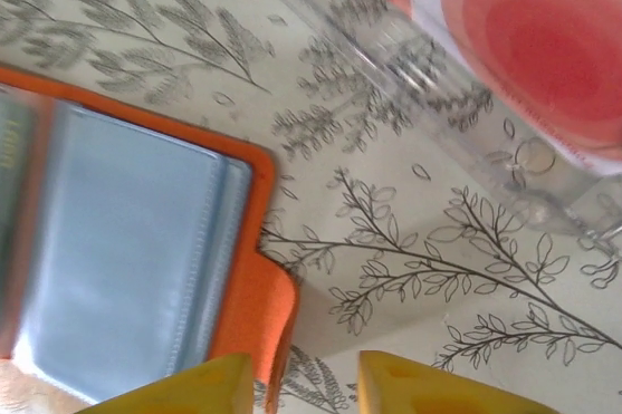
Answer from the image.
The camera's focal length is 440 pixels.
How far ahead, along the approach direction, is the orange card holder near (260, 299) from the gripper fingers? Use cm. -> 3.9 cm
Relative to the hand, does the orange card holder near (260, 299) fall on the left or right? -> left
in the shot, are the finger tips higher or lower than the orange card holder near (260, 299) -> lower
